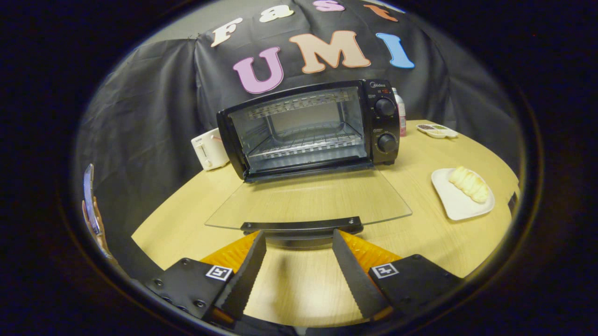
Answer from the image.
depth to the toaster oven door at 308,198 (centimeters): 27.4
more distant: the white toaster at 210,149 or the wooden table at 420,233: white toaster
the point at 312,196 depth value (centimeters): 27.6
deeper of the point at 213,239 and the point at 182,127: point at 182,127
estimated depth of the point at 419,243 (centimeters): 13.5
the point at 270,75 depth estimate (centimeters): 64.7
sensor-to-point at 350,204 distance (centimeters): 23.8
